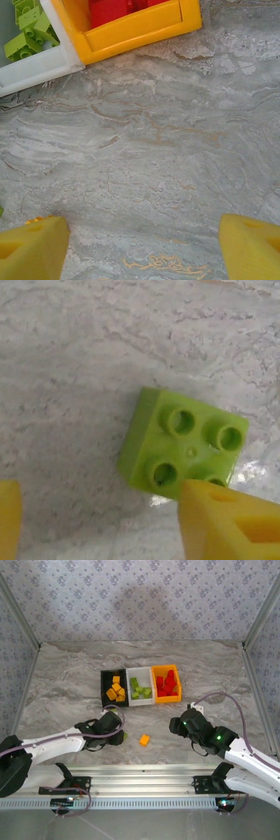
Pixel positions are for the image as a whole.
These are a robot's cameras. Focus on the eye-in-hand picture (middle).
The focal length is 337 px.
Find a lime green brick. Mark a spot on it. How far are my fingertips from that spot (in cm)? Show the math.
Where the fingertips would meet: at (99, 498), depth: about 9.3 cm
Lime green brick: at (180, 440), depth: about 10.3 cm
Ahead = object depth - fingertip depth = 10.3 - 9.3 = 1.0 cm
Right of the fingertips: about 2.5 cm
Down from the fingertips: about -1.4 cm
Total distance = sqrt(ahead^2 + right^2 + down^2) = sqrt(1.0^2 + 2.5^2 + (-1.4)^2) = 3.0 cm
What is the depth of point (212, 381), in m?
0.12
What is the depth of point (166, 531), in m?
0.12
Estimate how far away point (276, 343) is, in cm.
12.8
